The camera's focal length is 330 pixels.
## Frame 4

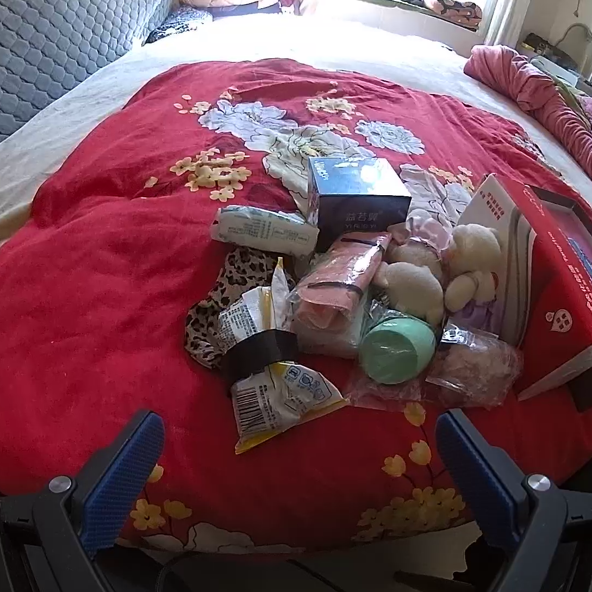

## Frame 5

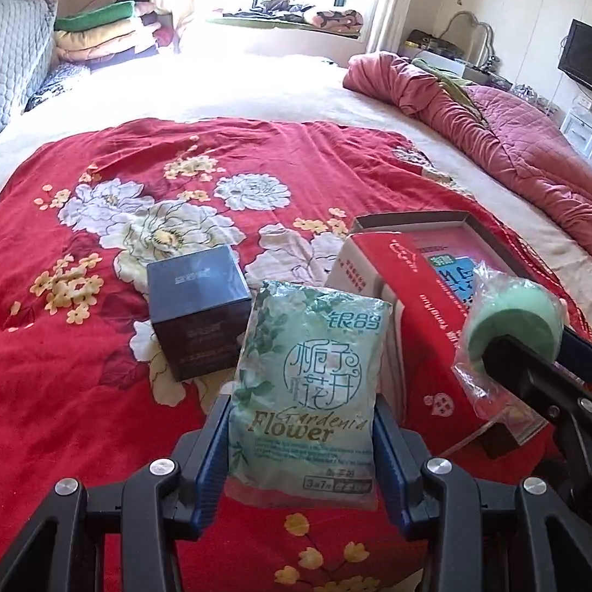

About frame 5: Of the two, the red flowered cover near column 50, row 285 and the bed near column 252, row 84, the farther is the bed.
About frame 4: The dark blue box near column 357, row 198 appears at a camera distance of 9.2 inches.
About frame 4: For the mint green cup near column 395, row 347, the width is 2.0 inches.
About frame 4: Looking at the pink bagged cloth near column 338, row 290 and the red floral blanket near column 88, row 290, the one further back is the red floral blanket.
